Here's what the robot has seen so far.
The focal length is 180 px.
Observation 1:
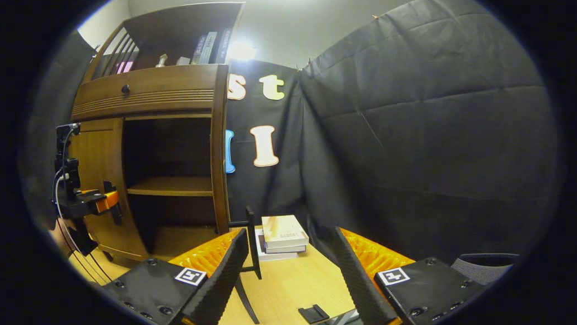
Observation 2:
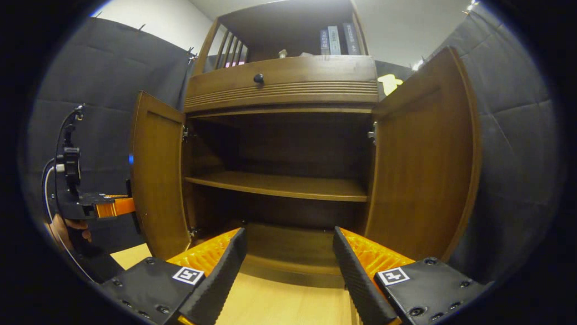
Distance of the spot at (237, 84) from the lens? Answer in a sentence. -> It's about 42.0 centimeters away.
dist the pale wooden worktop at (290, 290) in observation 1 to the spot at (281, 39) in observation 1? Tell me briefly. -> Just about 195.6 centimeters.
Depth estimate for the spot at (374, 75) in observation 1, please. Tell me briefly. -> Roughly 64.5 centimeters.
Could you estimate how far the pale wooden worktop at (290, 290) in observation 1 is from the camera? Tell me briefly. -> Roughly 43.5 centimeters.
